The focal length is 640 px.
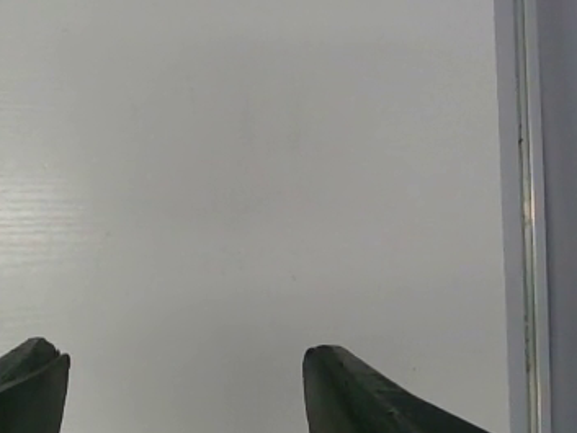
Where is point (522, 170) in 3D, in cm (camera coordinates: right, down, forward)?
(16.1, -3.1, 48.1)

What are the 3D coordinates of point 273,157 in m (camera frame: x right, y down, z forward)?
(-0.011, -0.037, 0.416)

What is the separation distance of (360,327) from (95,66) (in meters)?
0.235

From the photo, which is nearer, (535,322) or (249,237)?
(249,237)

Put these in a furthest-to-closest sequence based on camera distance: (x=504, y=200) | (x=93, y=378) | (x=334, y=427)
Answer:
(x=504, y=200) → (x=93, y=378) → (x=334, y=427)

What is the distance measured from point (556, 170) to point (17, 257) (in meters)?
0.379

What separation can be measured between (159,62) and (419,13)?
0.586 feet

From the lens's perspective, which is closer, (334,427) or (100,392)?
(334,427)

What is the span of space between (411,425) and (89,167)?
0.324 meters

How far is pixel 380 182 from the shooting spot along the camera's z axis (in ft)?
1.435

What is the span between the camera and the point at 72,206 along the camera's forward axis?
14.77 inches

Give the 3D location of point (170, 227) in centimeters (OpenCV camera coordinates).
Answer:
(-7.3, 0.7, 39.2)

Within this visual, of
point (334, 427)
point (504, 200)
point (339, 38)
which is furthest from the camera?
point (504, 200)

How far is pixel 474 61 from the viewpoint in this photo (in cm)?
46.5

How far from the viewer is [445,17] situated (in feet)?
1.512

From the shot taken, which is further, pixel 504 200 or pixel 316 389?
pixel 504 200

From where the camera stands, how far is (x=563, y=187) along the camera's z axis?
19.38 inches

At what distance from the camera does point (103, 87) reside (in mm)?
387

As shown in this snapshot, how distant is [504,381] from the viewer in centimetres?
45.5

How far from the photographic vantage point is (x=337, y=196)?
16.82 inches

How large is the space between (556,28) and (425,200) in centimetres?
16.4

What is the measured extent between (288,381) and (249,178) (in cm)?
13.1

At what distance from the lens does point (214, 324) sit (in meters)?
0.396
